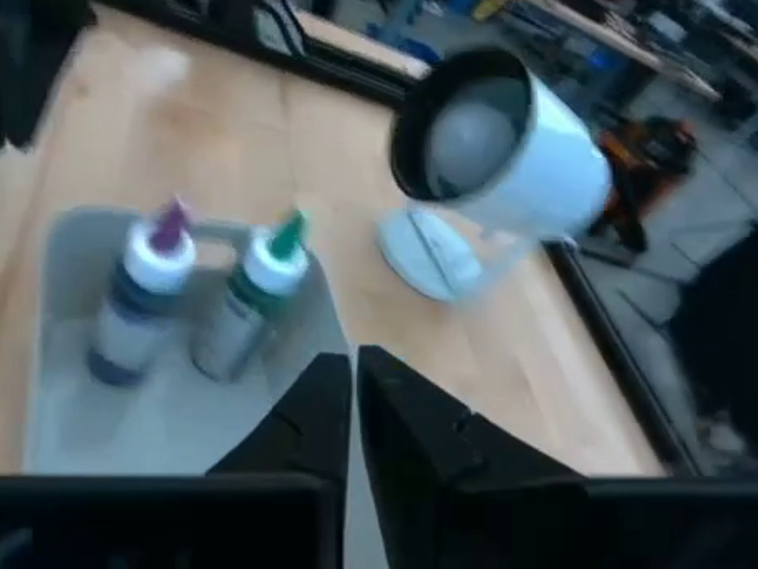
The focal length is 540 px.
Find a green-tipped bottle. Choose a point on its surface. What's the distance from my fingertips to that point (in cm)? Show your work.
Where the fingertips would meet: at (354, 365), depth ≈ 10.9 cm
Green-tipped bottle: at (262, 284), depth ≈ 25.3 cm
Forward = object depth - fingertip depth = 25.3 - 10.9 = 14.4 cm
Right of the fingertips ≈ -2.9 cm
Down from the fingertips ≈ -1.3 cm
Distance = √(forward² + right² + down²) = √(14.4² + (-2.9)² + (-1.3)²) = 14.7 cm
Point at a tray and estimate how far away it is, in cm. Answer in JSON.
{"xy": [156, 428], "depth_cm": 27.8}
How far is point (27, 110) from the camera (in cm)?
23.8
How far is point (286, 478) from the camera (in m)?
0.036
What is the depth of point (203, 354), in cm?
29.8
